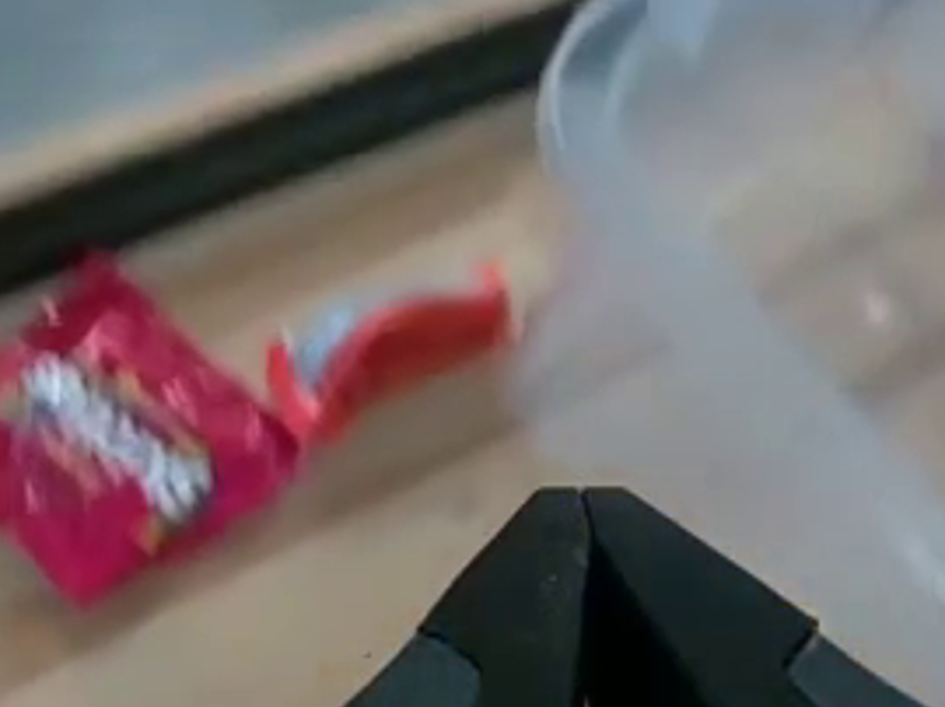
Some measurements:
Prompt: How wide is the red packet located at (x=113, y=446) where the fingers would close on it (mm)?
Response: 73 millimeters

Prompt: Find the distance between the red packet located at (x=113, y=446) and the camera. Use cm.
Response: 29.0 centimeters

